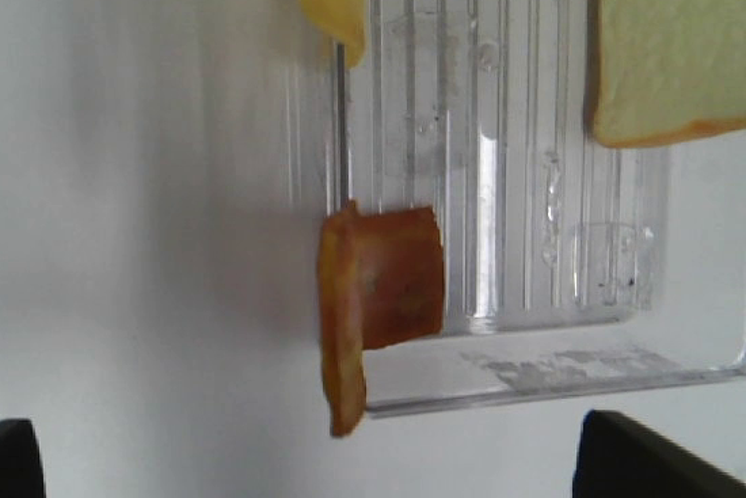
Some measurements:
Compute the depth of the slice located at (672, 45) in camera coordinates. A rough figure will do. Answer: 197 mm.
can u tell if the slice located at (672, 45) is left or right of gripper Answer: Right.
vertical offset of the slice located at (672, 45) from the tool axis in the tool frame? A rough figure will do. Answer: 68 mm up.
